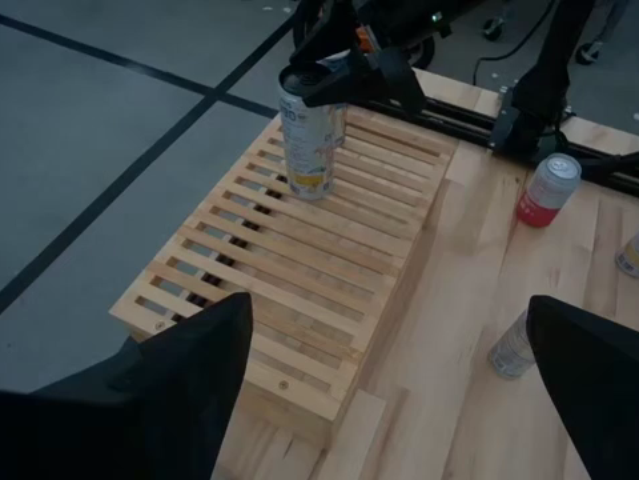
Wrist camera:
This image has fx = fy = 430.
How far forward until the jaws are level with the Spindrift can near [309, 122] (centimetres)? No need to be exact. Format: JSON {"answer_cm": 35}
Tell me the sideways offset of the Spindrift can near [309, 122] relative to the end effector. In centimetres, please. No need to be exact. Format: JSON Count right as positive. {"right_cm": -6}
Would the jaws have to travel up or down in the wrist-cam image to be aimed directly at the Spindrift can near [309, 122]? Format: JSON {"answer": "up"}
